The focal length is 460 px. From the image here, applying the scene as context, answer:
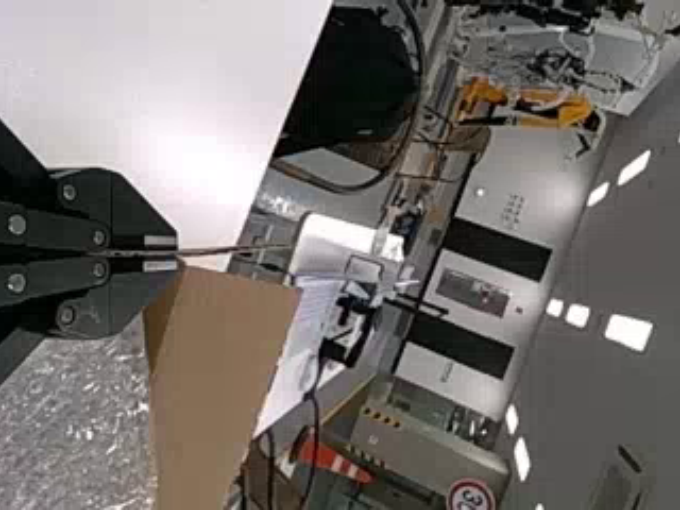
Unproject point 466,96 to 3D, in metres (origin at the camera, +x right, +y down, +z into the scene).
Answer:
(1.644, -2.059, 5.876)

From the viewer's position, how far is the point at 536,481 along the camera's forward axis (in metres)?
5.759

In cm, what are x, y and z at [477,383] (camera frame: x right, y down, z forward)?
(279.6, 262.1, 923.9)

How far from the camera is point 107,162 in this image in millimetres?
353

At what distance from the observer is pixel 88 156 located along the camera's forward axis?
33.5 cm

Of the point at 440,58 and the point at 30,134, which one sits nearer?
the point at 30,134

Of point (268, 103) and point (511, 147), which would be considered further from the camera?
point (511, 147)

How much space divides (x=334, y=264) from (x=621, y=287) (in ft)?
17.128

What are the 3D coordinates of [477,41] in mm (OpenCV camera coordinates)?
(1365, -2129, 4485)

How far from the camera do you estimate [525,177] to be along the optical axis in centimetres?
903.0

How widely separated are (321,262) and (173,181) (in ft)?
2.622

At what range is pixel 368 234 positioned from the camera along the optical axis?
1548 millimetres

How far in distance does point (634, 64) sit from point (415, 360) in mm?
6573

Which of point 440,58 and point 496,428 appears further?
point 496,428

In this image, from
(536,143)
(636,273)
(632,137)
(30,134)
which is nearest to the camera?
(30,134)

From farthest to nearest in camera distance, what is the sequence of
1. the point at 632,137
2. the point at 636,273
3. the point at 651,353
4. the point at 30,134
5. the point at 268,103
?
1. the point at 632,137
2. the point at 636,273
3. the point at 651,353
4. the point at 268,103
5. the point at 30,134

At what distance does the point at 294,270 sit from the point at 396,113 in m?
0.470

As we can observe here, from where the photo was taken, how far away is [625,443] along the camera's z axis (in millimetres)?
3754

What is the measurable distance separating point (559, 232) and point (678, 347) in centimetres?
568.1

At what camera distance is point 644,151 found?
247.62 inches

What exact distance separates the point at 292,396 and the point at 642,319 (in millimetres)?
4330

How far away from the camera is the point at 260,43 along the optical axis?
461 mm

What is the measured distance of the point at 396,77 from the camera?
114.3cm
